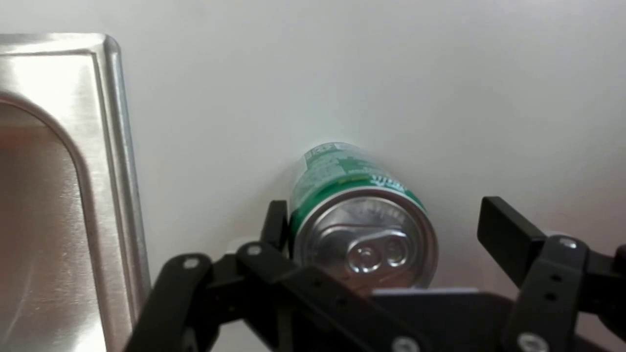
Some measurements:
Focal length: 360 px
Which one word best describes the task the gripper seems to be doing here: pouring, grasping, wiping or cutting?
Grasping
The countertop at (211, 98) — depth?
21.7 cm from the camera.
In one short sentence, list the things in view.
A green and silver can, black gripper fingers, a pale surface and part of a metal basin or tray are in view.
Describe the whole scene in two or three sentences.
A green and silver drink can sits on a plain, pale surface, with its pull-tab end facing the camera. Black gripper fingers reach in from the bottom of the view, one of them right beside the can. On the left is part of a shiny metal basin or tray with a rounded corner.
I'm wondering how far pixel (537, 121) is from the countertop at (211, 98).
My estimate is 20.9 cm.
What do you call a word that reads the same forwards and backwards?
A palindrome
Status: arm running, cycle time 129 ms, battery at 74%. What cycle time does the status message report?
129 ms
